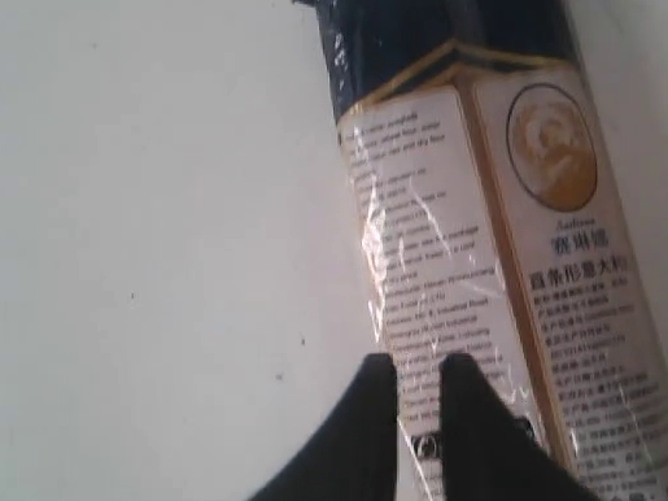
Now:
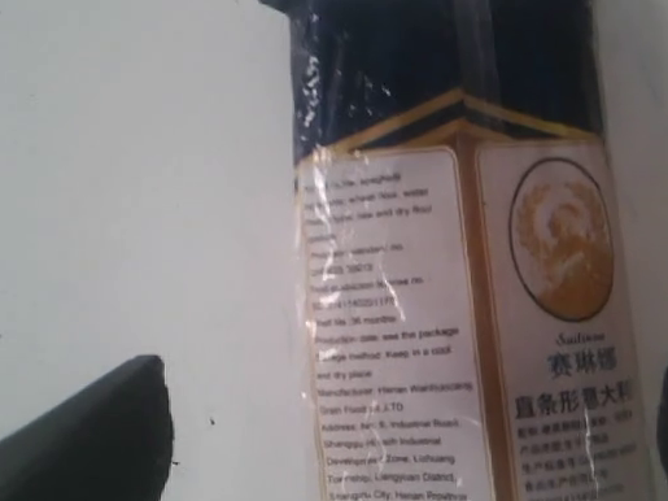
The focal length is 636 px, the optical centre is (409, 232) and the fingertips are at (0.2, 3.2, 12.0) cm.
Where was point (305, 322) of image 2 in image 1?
[362, 245]
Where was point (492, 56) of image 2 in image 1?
[475, 10]
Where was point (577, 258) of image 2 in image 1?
[565, 162]
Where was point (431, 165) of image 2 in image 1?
[439, 102]
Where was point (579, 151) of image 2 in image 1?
[556, 76]
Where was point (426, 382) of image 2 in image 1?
[459, 272]
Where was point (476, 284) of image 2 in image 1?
[487, 191]
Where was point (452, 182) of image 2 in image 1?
[457, 114]
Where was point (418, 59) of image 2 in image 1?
[418, 21]
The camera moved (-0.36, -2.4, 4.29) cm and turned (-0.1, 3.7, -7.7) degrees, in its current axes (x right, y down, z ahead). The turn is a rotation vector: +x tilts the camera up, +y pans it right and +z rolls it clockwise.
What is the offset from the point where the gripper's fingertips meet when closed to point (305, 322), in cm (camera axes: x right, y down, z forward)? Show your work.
Same point in image 1: (362, 245)
Lens distortion: small
Without the rotation = (362, 245) rotated by (0.1, -3.7, 7.7) degrees = (319, 235)
Parallax in y = 235 − 322 = -87 px
Pixels from centre = 235 − 232 = 3 px
Depth = (focal length × move down − pixels from centre × move ahead) / parallax = (636 × (-2.4) − 3 × 4.29) / (-87) = (-1526.4 − 12.87) / (-87) = -1539.27 / (-87) = 17.7 cm
Right of the camera = (x − centre x) × depth / focal length = (305 − 409) × 17.7 / 636 = -2.9 cm
Down from the camera = (y − centre y) × depth / focal length = (322 − 232) × 17.7 / 636 = 2.5 cm
Offset = (right, down, depth) − fingertips = (-2.9, 2.5, 17.7) − (0.2, 3.2, 12.0) = (-3.1, -0.7, 5.7) cm
If I closed now, would that point be between the fingertips? no
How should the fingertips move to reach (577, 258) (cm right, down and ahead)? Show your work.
Same point in image 1: (565, 162)
Lens distortion: small
Without the rotation = (565, 162) rotated by (0.1, -3.7, 7.7) degrees = (530, 180)
Parallax in y = 180 − 258 = -78 px
Pixels from centre = 180 − 232 = -52 px
Depth = (focal length × move down − pixels from centre × move ahead) / parallax = (636 × (-2.4) − (-52) × 4.29) / (-78) = (-1526.4 − (-223.08)) / (-78) = -1303.32 / (-78) = 16.7 cm
Right of the camera = (x − centre x) × depth / focal length = (577 − 409) × 16.7 / 636 = 4.4 cm
Down from the camera = (y − centre y) × depth / focal length = (258 − 232) × 16.7 / 636 = 0.7 cm
Offset = (right, down, depth) − fingertips = (4.4, 0.7, 16.7) − (0.2, 3.2, 12.0) = (4.2, -2.5, 4.7) cm
If I closed now, would that point be between the fingertips? no
